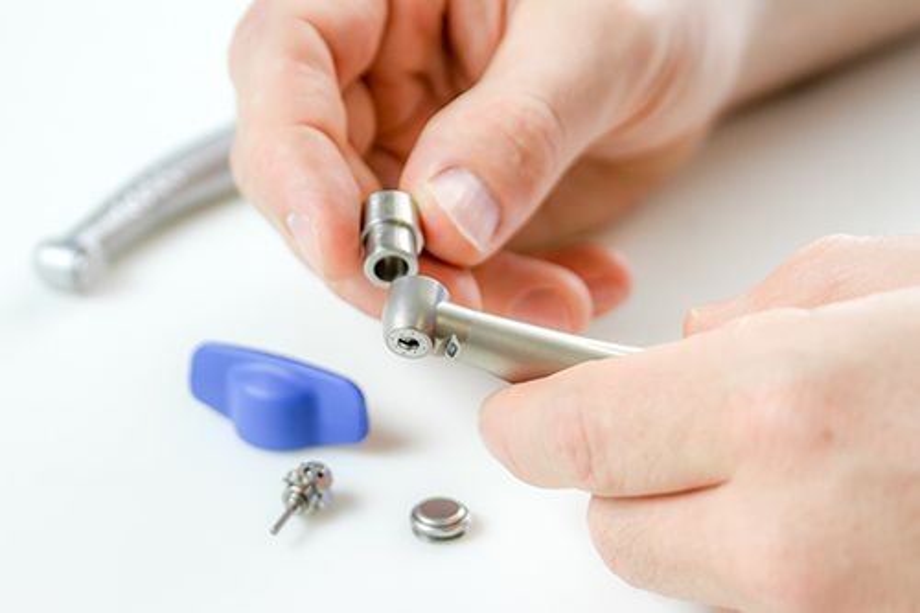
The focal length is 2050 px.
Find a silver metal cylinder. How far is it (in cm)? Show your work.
Pixel: (391, 236)
Endpoints: (387, 286), (392, 190)
Apparent size = sqrt((392 - 387)^2 + (286 - 190)^2) = 96 px
Physical size: about 1.8 cm
Distance from the camera = focal length * physical size / apparent size = 2050 * 1.8 / 96 = 38.4 cm
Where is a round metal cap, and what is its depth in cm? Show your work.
Pixel: (440, 520)
Endpoints: (411, 520), (470, 520)
Apparent size = 470 - 411 = 59 px
Physical size: about 1.1 cm
Distance from the camera = focal length * physical size / apparent size = 2050 * 1.1 / 59 = 38.2 cm
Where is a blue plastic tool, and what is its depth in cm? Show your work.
Pixel: (278, 398)
Endpoints: (192, 369), (367, 427)
Apparent size = sqrt((367 - 192)^2 + (427 - 369)^2) = 184 px
Physical size: about 3.6 cm
Distance from the camera = focal length * physical size / apparent size = 2050 * 3.6 / 184 = 40.1 cm
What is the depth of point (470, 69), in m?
0.47
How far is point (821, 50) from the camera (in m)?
0.52
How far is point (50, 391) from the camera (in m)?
0.43
